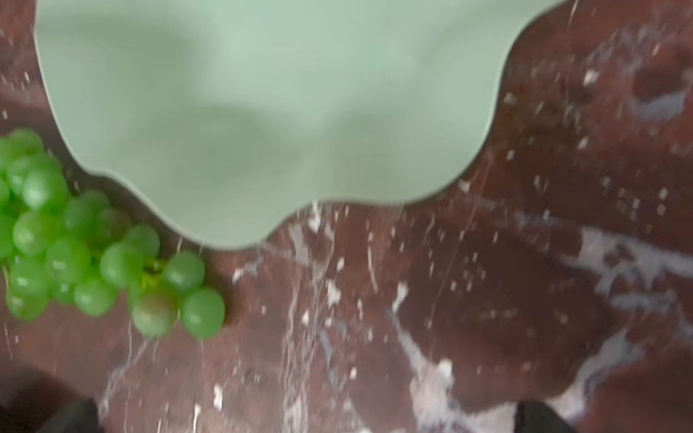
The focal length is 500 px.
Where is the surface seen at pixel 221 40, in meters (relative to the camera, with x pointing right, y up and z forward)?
(-0.064, 0.083, 0.239)

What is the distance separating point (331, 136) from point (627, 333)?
124 mm

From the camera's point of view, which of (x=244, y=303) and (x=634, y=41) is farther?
(x=244, y=303)

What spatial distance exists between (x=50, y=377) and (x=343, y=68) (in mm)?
207

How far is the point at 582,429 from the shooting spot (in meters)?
0.19

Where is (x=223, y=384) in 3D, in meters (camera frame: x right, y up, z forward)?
(-0.056, -0.068, 0.229)

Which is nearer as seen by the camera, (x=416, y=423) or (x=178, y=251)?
(x=416, y=423)

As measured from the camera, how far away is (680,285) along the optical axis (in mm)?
187

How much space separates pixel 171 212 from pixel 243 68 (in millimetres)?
91

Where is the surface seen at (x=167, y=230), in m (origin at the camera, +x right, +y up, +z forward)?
(-0.090, -0.006, 0.244)

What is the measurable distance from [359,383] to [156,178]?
0.11 m

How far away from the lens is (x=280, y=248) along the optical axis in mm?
227

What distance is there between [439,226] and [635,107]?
0.08 metres

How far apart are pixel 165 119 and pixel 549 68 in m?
0.16

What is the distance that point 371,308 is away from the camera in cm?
21.4

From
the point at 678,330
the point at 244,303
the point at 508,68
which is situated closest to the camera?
the point at 678,330

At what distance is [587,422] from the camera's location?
7.51 inches

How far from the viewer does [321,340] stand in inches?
8.60

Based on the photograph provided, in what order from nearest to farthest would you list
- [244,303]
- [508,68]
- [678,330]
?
[678,330], [508,68], [244,303]

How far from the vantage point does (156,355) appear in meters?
0.24

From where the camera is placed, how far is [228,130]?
0.22 meters

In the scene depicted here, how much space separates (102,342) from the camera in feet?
0.81

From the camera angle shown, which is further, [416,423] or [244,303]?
[244,303]
